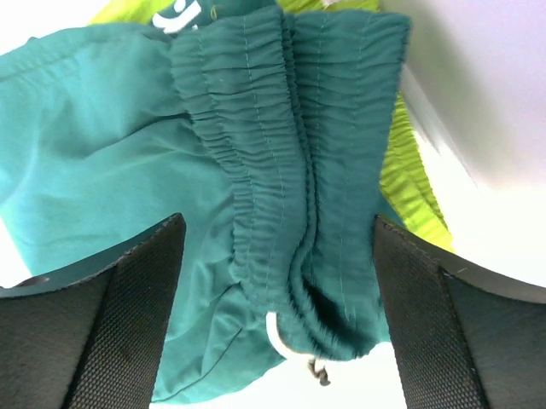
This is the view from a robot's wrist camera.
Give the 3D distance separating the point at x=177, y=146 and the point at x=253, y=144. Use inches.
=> about 2.1in
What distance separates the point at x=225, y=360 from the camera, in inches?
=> about 8.7in
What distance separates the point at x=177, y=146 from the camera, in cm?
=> about 18.2cm
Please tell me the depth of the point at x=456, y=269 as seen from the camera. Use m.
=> about 0.086m
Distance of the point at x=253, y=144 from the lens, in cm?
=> about 15.1cm
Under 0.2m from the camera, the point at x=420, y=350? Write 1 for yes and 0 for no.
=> 1
